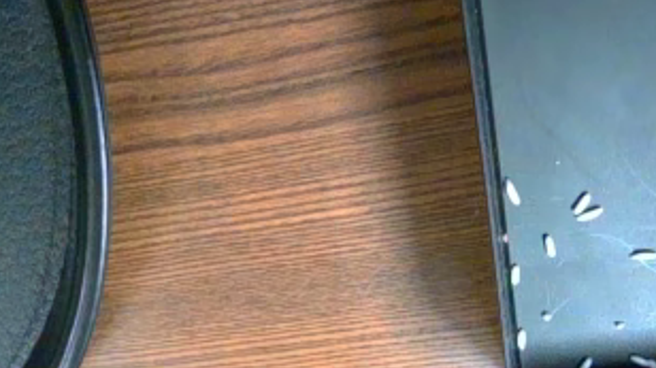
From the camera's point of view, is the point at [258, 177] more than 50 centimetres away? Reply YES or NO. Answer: NO
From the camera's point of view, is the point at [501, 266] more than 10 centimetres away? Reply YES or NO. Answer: YES
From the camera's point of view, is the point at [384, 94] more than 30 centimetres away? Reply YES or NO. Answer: NO
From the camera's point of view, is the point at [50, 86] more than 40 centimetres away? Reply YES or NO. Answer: NO
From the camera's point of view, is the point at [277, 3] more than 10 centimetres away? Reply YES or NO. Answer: YES
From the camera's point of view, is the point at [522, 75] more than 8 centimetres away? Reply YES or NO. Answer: YES
